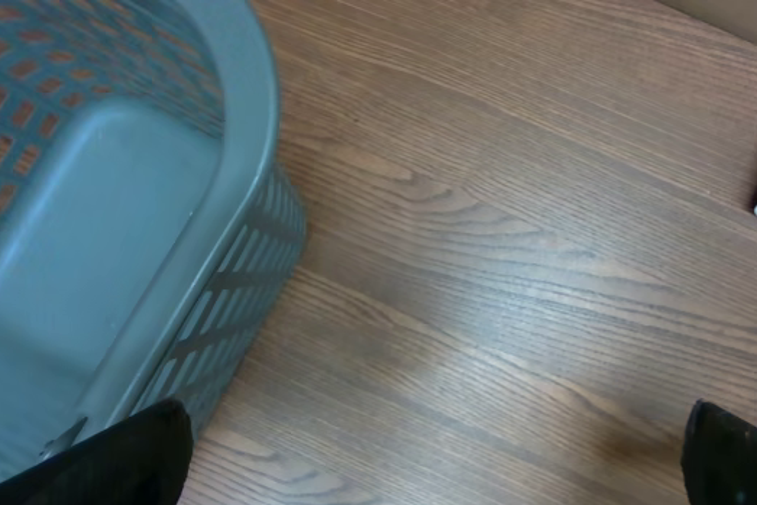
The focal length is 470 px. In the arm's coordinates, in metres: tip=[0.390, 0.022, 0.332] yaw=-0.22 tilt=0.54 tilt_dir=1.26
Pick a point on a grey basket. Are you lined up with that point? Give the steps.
Grey basket: pixel (135, 217)
Spot straight below the gripper: (413, 327)
Error right in the picture ≈ -0.260 m
Error up in the picture ≈ 0.099 m
Picture right, in the arm's axes = (cos(yaw), sin(yaw)) = (cos(-0.22), sin(-0.22)) = (0.976, -0.218)
Picture up, in the arm's axes = (-sin(yaw), cos(yaw)) = (0.218, 0.976)
Move = error right · picture right + error up · picture up = -0.260 · (0.976, -0.218) + 0.099 · (0.218, 0.976) = (-0.232, 0.153) m
Goal = tip + move = (0.390, 0.022) + (-0.232, 0.153) = (0.158, 0.175) m
Distance to move = √((-0.232)² + 0.153²) = 0.278 m
Lined up (within 0.02 m)? 0.278 ≥ 0.02, so no
